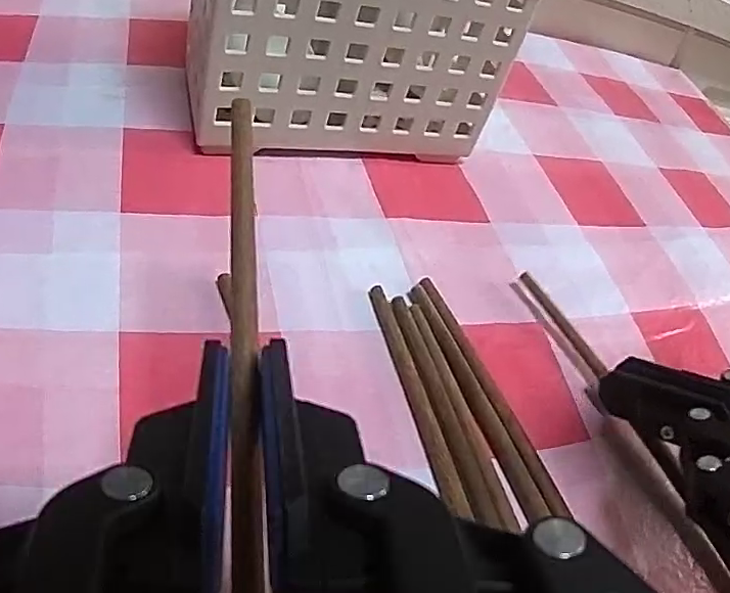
<question>How much is the distance from the spot at pixel (40,162) to the chopstick @ (244,230)?
A. 25 cm B. 14 cm</question>
<answer>B</answer>
<question>Find the depth of the chopstick @ (244,230).
A. 22 cm B. 15 cm</question>
<answer>B</answer>
<question>Where along the depth axis is the spot at pixel (703,543), counting from the camera?
A. 8 cm B. 13 cm C. 21 cm</question>
<answer>C</answer>
<question>What's the depth of the spot at pixel (705,575) in this frame?
A. 4 cm B. 2 cm C. 20 cm D. 9 cm</question>
<answer>C</answer>
<question>Check if the spot at pixel (16,509) is closer to camera than the spot at pixel (647,129).
A. No B. Yes</question>
<answer>B</answer>
